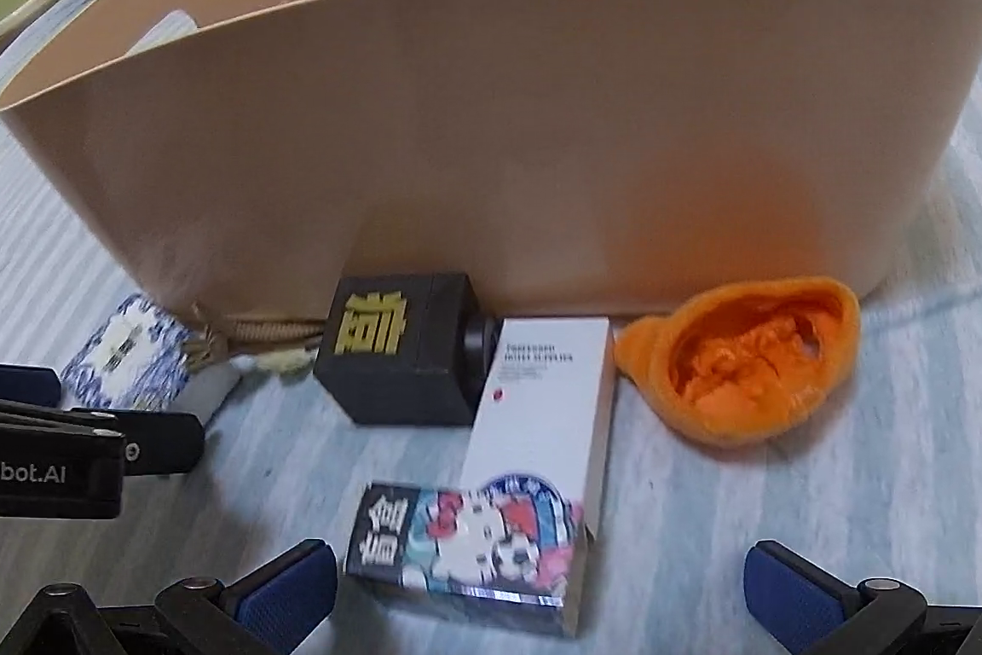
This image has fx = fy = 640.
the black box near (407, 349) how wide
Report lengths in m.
0.047 metres
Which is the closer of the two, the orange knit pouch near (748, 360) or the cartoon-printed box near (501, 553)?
The cartoon-printed box
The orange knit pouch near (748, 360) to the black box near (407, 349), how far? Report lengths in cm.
8.7 centimetres
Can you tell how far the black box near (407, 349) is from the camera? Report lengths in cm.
16.0 centimetres
